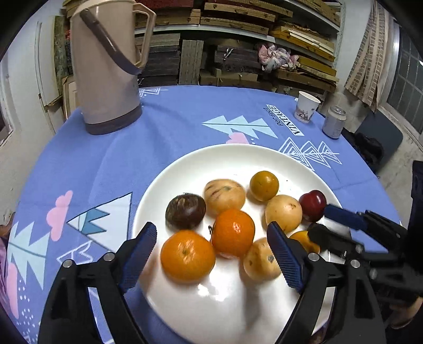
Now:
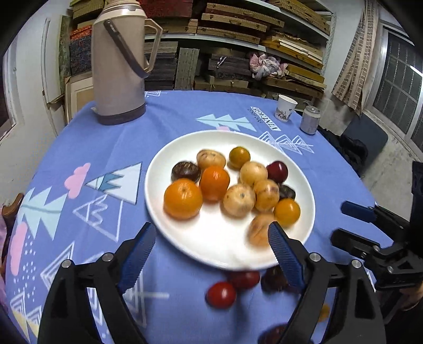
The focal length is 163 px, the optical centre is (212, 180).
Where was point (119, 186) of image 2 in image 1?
[103, 230]
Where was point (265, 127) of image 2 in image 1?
[286, 132]
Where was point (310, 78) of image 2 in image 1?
[322, 71]
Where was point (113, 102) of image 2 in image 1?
[99, 107]
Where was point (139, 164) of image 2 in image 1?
[128, 197]
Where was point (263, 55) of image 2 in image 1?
[273, 46]
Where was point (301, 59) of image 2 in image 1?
[312, 51]
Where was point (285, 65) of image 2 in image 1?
[296, 57]
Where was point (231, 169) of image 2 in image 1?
[253, 204]
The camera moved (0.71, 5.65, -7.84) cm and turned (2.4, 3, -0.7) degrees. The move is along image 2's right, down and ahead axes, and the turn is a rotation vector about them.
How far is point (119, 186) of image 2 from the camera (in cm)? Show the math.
Same point in image 1: (103, 230)
Lens distortion: too large to triangulate
Estimated depth ≈ 23.2 cm
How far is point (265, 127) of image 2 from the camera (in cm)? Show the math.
Same point in image 1: (286, 132)
Lens distortion: too large to triangulate
Estimated depth ≈ 44.9 cm
